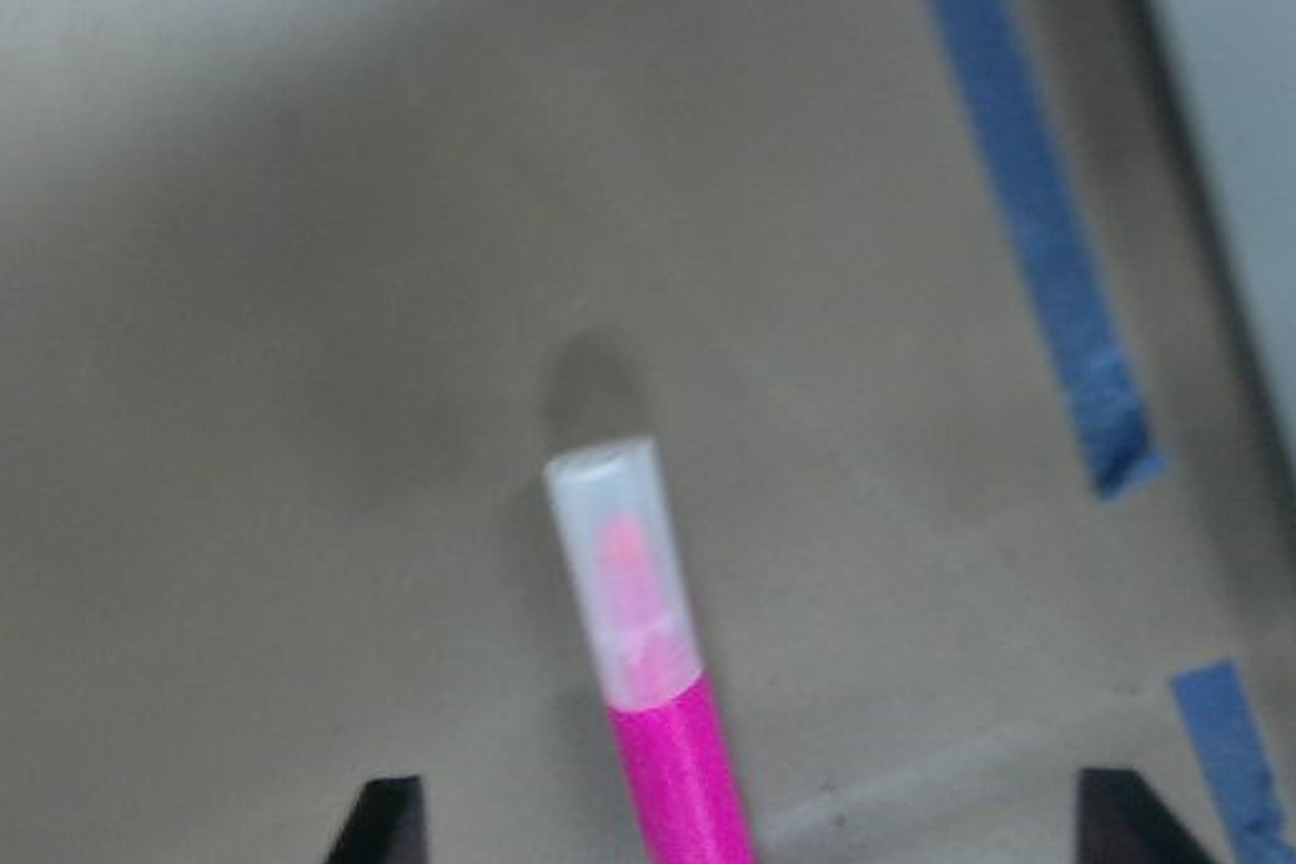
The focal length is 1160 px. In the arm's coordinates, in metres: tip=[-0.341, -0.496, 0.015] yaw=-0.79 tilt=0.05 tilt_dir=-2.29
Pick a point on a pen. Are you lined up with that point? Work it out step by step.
Pen: pixel (661, 737)
Going straight down, the gripper lands at: (735, 737)
Error right in the picture ≈ -0.011 m
Error up in the picture ≈ 0.004 m
Picture right, in the arm's axes = (cos(yaw), sin(yaw)) = (cos(-0.79), sin(-0.79)) = (0.704, -0.710)
Picture up, in the arm's axes = (-sin(yaw), cos(yaw)) = (0.710, 0.704)
Move = error right × picture right + error up × picture up = -0.011 × (0.704, -0.710) + 0.004 × (0.710, 0.704) = (-0.005, 0.011) m
Target = tip + move = (-0.341, -0.496) + (-0.005, 0.011) = (-0.346, -0.485) m
Distance to move = √((-0.005)² + 0.011²) = 0.012 m
Lined up (within 0.02 m)? 0.012 < 0.02, so yes
